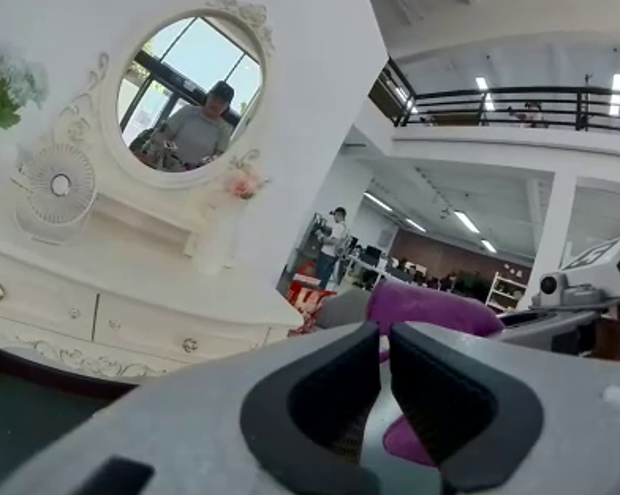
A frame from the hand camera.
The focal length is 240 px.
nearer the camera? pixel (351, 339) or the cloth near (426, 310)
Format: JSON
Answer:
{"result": "pixel (351, 339)"}
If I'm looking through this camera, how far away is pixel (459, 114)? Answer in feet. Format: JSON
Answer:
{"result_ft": 8.1}
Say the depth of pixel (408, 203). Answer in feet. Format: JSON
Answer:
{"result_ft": 14.4}
